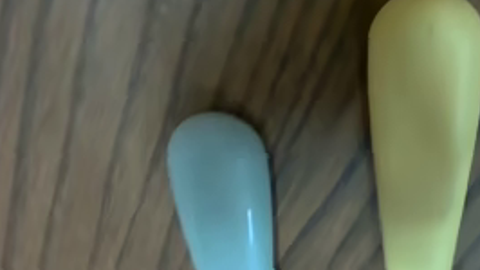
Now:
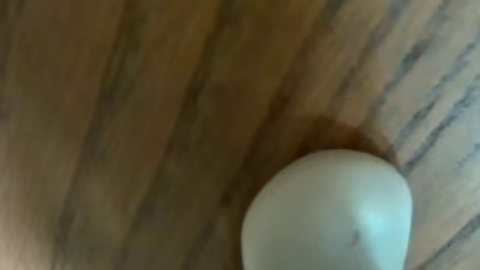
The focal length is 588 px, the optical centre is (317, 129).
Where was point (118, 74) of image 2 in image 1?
[139, 71]
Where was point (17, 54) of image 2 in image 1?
[90, 62]
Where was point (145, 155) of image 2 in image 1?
[154, 121]
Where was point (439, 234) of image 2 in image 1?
[328, 176]
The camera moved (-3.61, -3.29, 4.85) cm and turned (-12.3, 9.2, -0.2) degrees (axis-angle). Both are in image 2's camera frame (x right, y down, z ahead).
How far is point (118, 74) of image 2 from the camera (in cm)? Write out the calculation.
In image 1: (139, 71)
Lens distortion: small
With the camera's turn undone = (139, 71) rotated by (12.3, -9.2, 0.2) degrees = (18, -71)
Parallax in y = -71 - 74 = -145 px
Pixels from centre = -71 - 129 = -200 px
Depth = (focal length * move down - pixels from centre * move ahead) / parallax = (588 * (-3.29) - (-200) * 4.85) / (-145) = (-1934.52 - (-970)) / (-145) = -964.52 / (-145) = 6.7 cm
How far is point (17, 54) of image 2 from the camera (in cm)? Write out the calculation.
In image 1: (90, 62)
Lens distortion: small
With the camera's turn undone = (90, 62) rotated by (12.3, -9.2, 0.2) degrees = (-42, -84)
Parallax in y = -84 - 54 = -138 px
Pixels from centre = -84 - 129 = -213 px
Depth = (focal length * move down - pixels from centre * move ahead) / parallax = (588 * (-3.29) - (-213) * 4.85) / (-138) = (-1934.52 - (-1033.05)) / (-138) = -901.47 / (-138) = 6.5 cm
